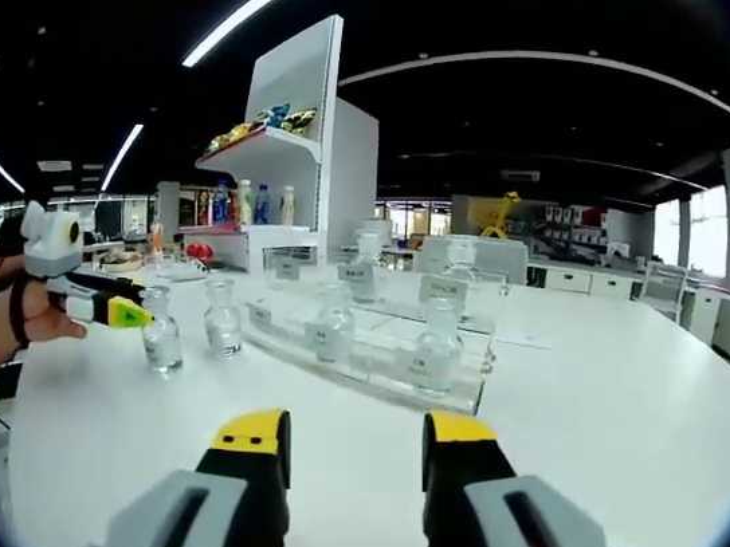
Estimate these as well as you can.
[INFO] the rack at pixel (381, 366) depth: 269 mm.
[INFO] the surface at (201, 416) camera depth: 188 mm.
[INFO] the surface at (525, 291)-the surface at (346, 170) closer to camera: The surface at (525, 291).
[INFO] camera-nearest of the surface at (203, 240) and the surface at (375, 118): The surface at (203, 240).
